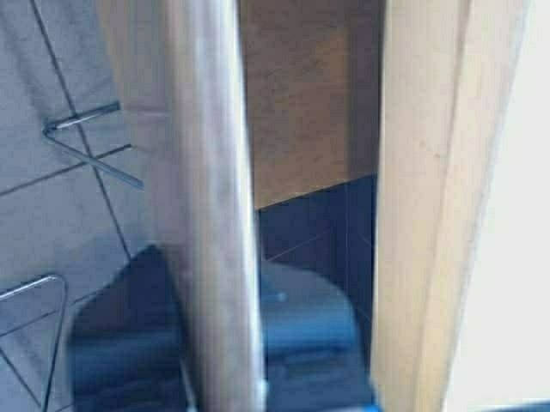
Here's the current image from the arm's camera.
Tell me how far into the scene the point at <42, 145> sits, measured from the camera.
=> 82.1 cm.
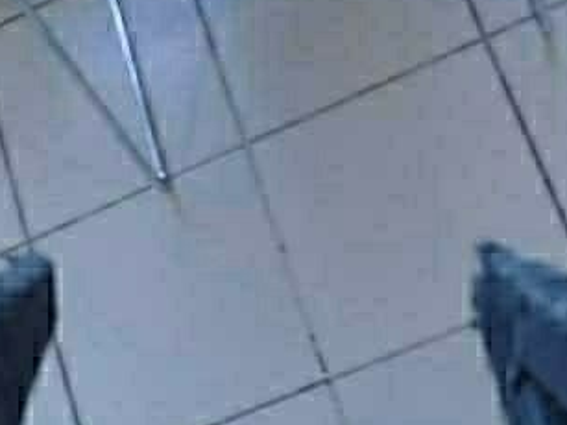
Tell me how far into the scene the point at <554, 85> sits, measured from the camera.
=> 126.0 cm.
